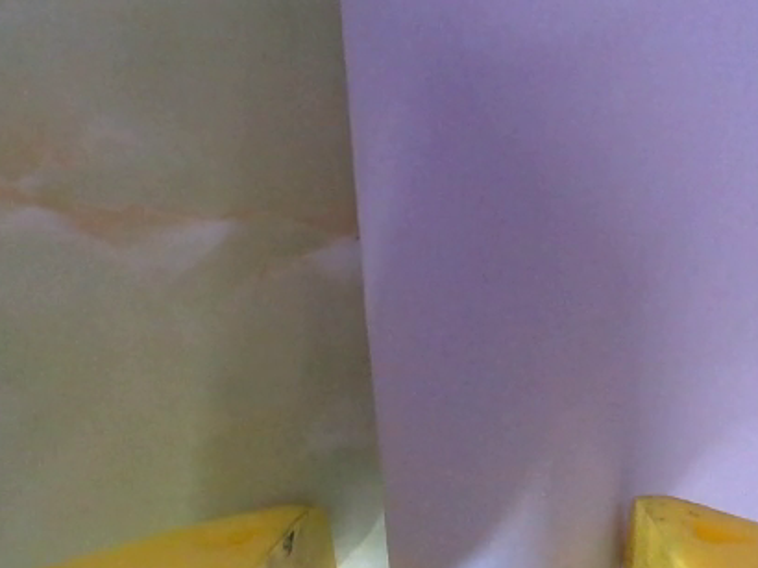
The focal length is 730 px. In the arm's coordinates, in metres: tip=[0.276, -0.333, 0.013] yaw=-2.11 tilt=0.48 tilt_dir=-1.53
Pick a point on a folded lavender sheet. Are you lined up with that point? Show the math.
Folded lavender sheet: pixel (609, 148)
Where the gripper would land: (468, 485)
Offset right in the image ≈ 0.018 m
Offset up in the image ≈ 0.044 m
Image right, in the arm's axes = (cos(yaw), sin(yaw)) = (cos(-2.11), sin(-2.11)) = (-0.513, -0.858)
Image up, in the arm's axes = (-sin(yaw), cos(yaw)) = (0.858, -0.513)
Move = offset right · image right + offset up · image up = 0.018 · (-0.513, -0.858) + 0.044 · (0.858, -0.513) = (0.029, -0.038) m
Goal = tip + move = (0.276, -0.333) + (0.029, -0.038) = (0.305, -0.371) m
Length of the move = √(0.029² + (-0.038)²) = 0.048 m
Lined up (within 0.02 m)? 0.048 ≥ 0.02, so no
